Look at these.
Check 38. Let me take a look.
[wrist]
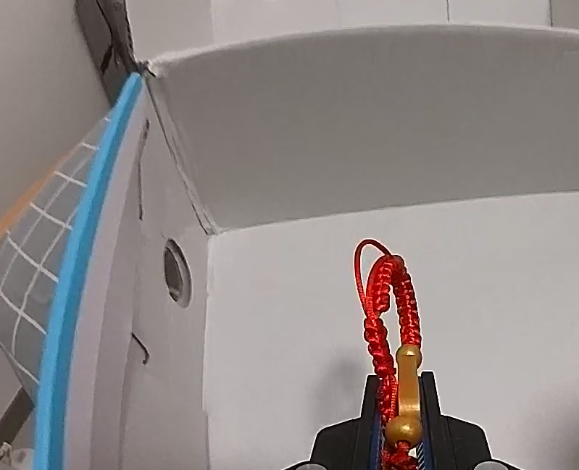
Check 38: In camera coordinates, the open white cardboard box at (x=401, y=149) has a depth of 24 cm.
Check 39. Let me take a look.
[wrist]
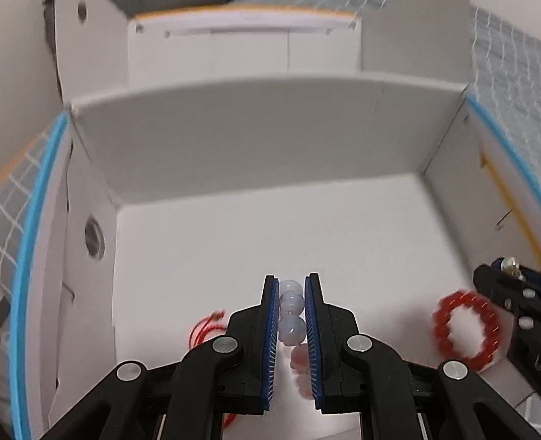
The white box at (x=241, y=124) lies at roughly 22 cm from the camera.
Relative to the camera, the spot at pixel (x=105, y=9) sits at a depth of 24 cm.
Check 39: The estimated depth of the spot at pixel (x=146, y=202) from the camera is 27 cm.
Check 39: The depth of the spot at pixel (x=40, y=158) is 31 cm.
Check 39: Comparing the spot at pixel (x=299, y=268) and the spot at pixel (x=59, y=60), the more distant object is the spot at pixel (x=299, y=268).
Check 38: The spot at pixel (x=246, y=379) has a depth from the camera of 22 cm.
